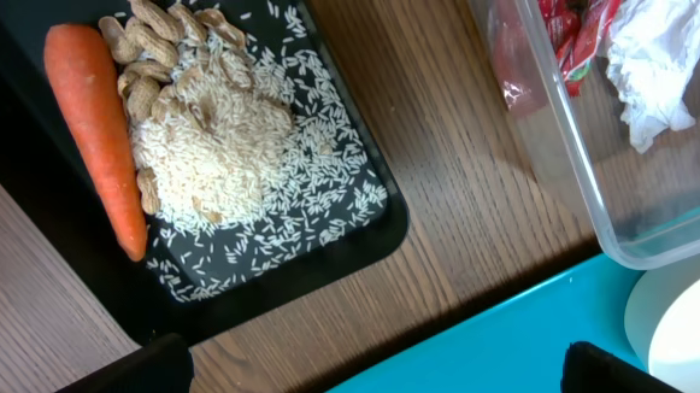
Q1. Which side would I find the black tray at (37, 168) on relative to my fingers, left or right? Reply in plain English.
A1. Left, that's it.

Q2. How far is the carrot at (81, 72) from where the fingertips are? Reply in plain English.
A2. That's about 212mm.

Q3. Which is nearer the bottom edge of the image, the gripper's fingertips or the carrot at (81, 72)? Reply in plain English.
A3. The gripper's fingertips are nearer the bottom of the image than the carrot at (81, 72).

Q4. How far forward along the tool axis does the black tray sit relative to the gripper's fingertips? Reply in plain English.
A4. Around 143mm forward.

